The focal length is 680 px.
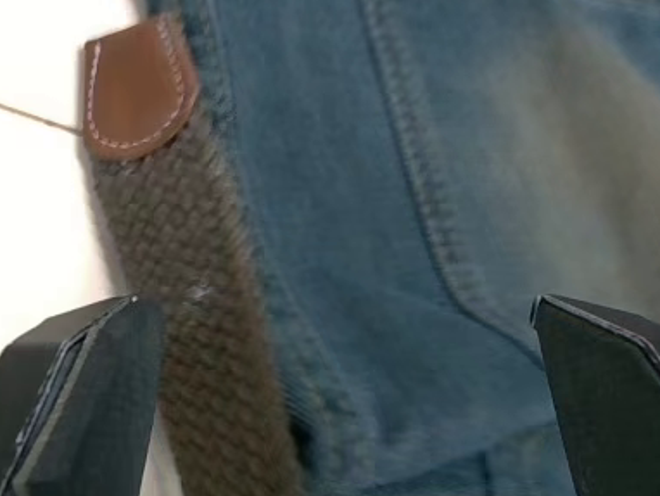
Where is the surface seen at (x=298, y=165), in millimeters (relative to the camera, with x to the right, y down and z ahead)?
(-8, -21, 175)

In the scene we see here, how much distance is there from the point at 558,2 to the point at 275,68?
0.13 m

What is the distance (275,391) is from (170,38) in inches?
3.46

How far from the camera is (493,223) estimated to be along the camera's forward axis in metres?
0.20

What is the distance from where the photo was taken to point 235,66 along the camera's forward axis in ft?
0.57

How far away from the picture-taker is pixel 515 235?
20.1 centimetres

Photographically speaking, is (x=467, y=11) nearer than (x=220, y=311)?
No

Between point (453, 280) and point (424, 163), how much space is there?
0.04 metres

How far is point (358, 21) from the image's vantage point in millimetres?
207

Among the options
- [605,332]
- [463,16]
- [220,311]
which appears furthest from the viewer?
[463,16]

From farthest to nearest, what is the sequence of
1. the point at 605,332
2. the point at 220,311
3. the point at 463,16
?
the point at 463,16
the point at 220,311
the point at 605,332

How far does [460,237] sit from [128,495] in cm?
13.0

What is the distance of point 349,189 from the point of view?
180mm

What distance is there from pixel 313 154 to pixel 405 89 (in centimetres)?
4.3

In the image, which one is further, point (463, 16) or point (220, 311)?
point (463, 16)

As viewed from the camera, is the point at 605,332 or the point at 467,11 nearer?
the point at 605,332

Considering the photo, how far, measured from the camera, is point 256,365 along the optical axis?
4.92 inches

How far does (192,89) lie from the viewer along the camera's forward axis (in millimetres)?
155

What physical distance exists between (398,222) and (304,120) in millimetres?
37

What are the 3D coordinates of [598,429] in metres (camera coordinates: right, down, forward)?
(0.032, 0.022, 0.082)

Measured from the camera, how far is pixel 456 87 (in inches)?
8.53

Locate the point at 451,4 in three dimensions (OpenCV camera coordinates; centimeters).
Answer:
(4.0, -8.1, 23.0)

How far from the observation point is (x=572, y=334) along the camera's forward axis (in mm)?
90
